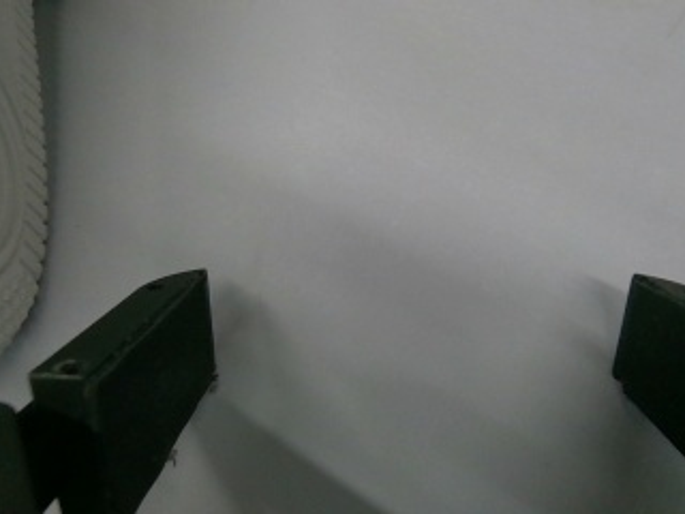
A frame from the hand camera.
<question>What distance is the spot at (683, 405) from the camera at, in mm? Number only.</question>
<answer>74</answer>
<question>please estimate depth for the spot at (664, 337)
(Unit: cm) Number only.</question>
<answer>8.0</answer>
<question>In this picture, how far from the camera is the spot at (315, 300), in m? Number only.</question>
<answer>0.134</answer>
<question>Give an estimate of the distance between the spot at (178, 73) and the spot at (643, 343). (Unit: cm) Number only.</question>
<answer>15.7</answer>
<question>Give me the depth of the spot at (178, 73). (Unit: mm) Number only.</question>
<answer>160</answer>
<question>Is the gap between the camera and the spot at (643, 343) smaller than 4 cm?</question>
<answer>No.</answer>
